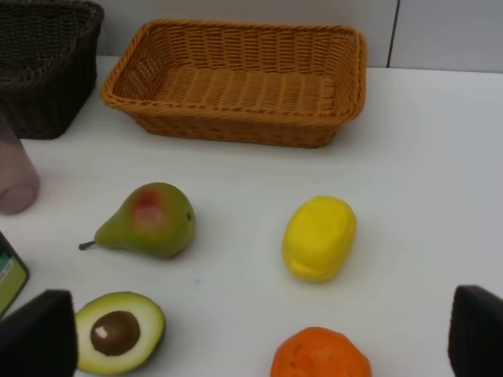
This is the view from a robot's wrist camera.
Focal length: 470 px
* **the yellow toy lemon width estimate (inches):** 2.3
* **the red-blushed green pear grasp width (inches):** 3.0
* **farther of the yellow toy lemon and the round orange:** yellow toy lemon
* **real length of the shallower orange-tan woven wicker basket (inches):** 11.7
